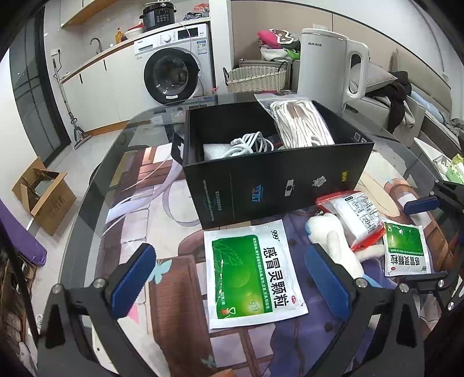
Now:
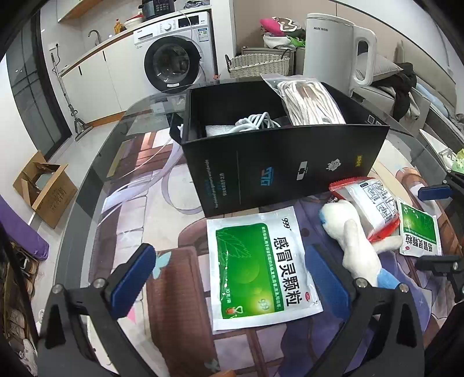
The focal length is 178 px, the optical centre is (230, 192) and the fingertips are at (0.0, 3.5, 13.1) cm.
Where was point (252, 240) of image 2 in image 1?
[244, 250]
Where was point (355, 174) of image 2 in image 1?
[341, 188]
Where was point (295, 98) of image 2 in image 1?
[286, 118]
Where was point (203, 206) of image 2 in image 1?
[201, 219]
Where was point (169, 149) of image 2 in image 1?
[169, 164]
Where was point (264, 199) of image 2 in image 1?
[255, 213]
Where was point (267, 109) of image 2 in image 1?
[260, 128]
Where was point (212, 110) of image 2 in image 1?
[209, 129]
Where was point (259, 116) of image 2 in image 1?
[252, 135]
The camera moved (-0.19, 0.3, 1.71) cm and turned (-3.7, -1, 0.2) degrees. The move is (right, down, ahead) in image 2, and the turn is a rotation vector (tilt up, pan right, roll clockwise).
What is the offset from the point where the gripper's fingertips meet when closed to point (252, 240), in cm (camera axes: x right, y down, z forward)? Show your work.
Same point in image 1: (244, 250)
Lens distortion: small
With the camera's turn undone = (244, 250) rotated by (3.7, 1, -0.2) degrees = (247, 238)
Shift in x = 247 − 252 = -5 px, too small to triangulate
Depth by eye ≈ 12.7 cm
Right of the camera = (x − centre x) × depth / focal length = (252 − 230) × 12.7 / 178 = 1.6 cm
Down from the camera = (y − centre y) × depth / focal length = (240 − 192) × 12.7 / 178 = 3.4 cm
From the fingertips = (right, down, depth) − fingertips = (1.6, 3.4, 12.7) − (0.0, 3.5, 13.1) = (1.6, -0.1, -0.4) cm
Would the fingertips close on that exact spot? yes
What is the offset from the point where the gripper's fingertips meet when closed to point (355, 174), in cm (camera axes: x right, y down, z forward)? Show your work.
Same point in image 1: (341, 188)
Lens distortion: too large to triangulate
Depth by eye ≈ 14.4 cm
Right of the camera ≈ 12.3 cm
Down from the camera ≈ -1.8 cm
From the fingertips = (right, down, depth) − fingertips = (12.3, -1.8, 14.4) − (0.0, 3.5, 13.1) = (12.3, -5.3, 1.3) cm
Would the fingertips close on that exact spot? no
